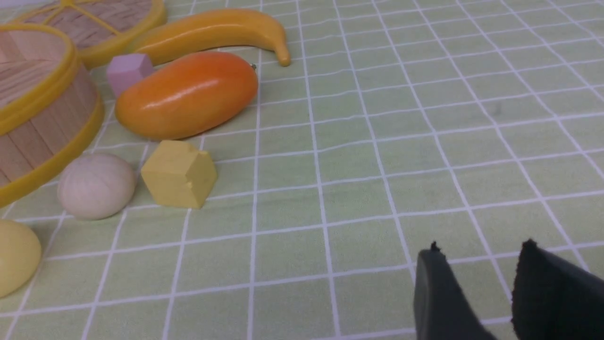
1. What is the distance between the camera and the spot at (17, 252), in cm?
Around 25.9 cm.
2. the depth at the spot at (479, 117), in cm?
Around 34.3 cm.
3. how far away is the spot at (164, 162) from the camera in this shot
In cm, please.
Around 29.0 cm.
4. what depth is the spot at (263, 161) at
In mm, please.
Around 332 mm.
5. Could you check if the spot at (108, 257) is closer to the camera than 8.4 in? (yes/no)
No.
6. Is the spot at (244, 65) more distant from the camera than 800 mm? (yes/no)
No.
